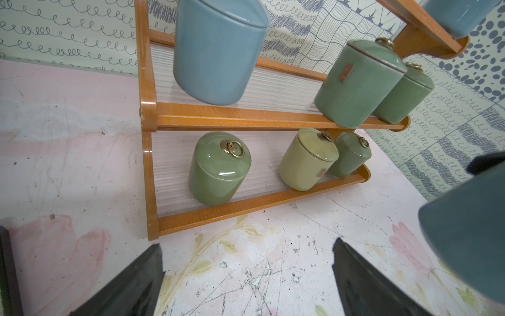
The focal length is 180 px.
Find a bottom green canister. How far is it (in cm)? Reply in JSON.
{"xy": [218, 169], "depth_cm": 20.7}
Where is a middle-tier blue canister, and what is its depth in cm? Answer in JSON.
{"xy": [218, 52], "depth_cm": 13.6}
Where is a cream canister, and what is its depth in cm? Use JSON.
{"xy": [307, 160], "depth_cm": 29.3}
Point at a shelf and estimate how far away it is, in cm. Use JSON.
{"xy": [241, 118], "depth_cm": 17.5}
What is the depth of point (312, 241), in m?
0.311
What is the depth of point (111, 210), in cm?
22.6
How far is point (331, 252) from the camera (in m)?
0.312
